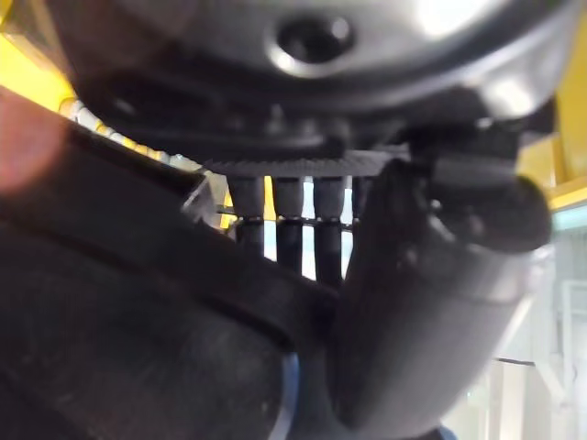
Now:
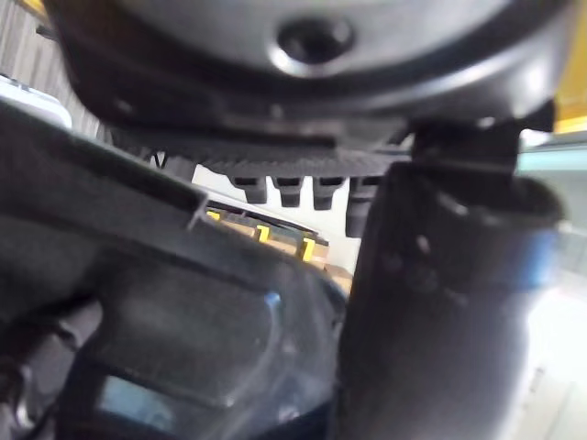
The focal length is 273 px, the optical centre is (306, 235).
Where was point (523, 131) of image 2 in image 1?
on the gripper
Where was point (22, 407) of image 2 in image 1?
out of view
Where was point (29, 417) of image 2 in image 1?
out of view
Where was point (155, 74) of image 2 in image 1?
on the gripper
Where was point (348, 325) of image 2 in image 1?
on the gripper
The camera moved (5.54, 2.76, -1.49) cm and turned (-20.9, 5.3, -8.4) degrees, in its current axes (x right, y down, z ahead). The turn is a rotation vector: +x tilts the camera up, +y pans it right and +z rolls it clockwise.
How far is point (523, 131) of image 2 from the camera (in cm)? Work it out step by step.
Same point in image 1: it moves with the camera, so can't triangulate
Depth by eye ≈ 4.7 cm
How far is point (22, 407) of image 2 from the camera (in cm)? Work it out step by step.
Same point in image 1: out of view, so can't triangulate
Depth by eye ≈ 7.0 cm
